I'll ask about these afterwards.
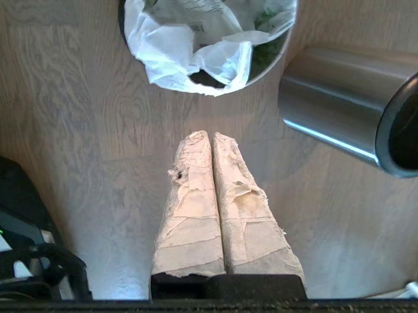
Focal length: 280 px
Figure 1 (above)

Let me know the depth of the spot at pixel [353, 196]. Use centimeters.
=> Somewhere near 97.8 centimetres.
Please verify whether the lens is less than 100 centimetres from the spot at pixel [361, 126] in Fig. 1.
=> yep
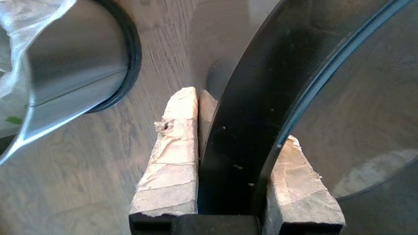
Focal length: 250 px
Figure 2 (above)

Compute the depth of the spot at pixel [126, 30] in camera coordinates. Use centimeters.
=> The depth is 45.0 centimetres.
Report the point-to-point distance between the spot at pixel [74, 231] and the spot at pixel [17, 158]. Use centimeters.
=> Looks like 20.6 centimetres.
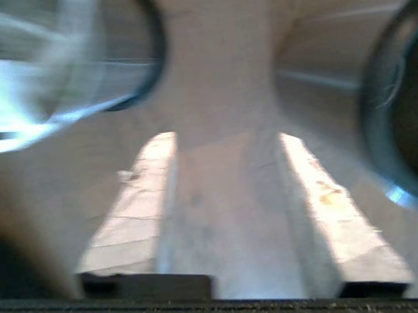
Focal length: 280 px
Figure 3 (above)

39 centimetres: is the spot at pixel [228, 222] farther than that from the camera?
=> yep
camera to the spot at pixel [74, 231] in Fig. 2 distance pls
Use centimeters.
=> About 57.1 centimetres from the camera.
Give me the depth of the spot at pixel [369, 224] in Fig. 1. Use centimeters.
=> The depth is 105.9 centimetres.
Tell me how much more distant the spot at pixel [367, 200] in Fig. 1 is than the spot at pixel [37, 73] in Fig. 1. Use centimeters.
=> My estimate is 44.4 centimetres.
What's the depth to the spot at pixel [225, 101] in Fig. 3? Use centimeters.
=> Somewhere near 52.9 centimetres.
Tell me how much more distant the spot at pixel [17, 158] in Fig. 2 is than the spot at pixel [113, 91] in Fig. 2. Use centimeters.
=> It's 8.1 centimetres farther away.
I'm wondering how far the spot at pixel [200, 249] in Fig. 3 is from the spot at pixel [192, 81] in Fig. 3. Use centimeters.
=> Estimated: 36.2 centimetres.
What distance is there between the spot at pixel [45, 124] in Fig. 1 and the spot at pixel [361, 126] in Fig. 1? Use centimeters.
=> Estimated: 64.7 centimetres.
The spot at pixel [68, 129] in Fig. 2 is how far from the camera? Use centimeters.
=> Close to 50.9 centimetres.
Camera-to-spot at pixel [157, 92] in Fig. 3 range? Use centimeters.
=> I'd say 53.2 centimetres.
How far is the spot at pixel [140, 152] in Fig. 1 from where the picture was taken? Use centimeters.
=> Depth: 70.5 centimetres.
